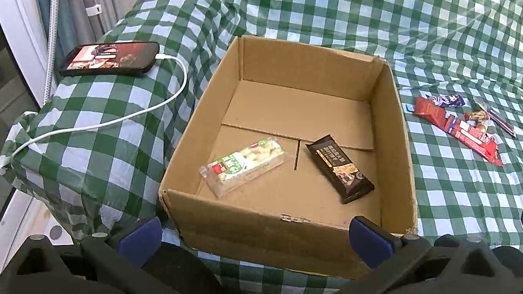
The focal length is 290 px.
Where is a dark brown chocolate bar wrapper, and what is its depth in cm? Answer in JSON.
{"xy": [340, 169], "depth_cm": 41.1}
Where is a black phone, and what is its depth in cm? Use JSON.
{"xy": [110, 59], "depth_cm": 37.9}
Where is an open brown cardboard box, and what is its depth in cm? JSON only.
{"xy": [265, 230], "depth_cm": 29.7}
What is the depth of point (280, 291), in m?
0.376
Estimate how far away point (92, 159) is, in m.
0.289
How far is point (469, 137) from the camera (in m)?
0.504
